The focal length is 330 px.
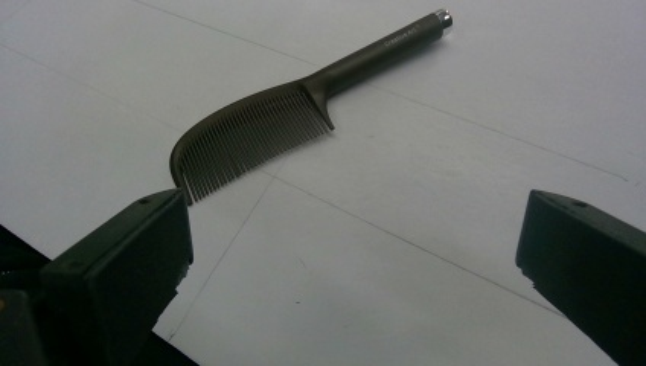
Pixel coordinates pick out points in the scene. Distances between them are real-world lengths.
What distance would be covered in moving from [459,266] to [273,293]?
10.3cm

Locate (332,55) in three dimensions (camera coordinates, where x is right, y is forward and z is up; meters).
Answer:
(0.008, 0.249, 0.096)

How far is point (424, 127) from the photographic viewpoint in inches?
8.59

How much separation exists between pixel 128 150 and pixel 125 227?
0.19 m

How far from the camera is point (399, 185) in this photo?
20.3cm

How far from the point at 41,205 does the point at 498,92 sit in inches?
12.40

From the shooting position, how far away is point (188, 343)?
0.18 metres

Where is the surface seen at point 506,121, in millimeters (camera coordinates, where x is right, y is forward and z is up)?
(120, 215, 40)

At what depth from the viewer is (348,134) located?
0.722ft

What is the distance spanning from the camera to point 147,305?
0.07 metres

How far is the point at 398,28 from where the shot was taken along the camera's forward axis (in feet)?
0.84

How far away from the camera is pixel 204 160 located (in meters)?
0.22

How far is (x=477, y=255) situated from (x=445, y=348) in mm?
52

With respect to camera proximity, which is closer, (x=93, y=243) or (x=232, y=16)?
(x=93, y=243)

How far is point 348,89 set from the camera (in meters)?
0.23

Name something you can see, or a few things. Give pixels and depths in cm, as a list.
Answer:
- comb (259, 133): 21.9 cm

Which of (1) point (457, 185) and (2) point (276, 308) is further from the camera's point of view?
(1) point (457, 185)

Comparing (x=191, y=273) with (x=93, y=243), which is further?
(x=191, y=273)
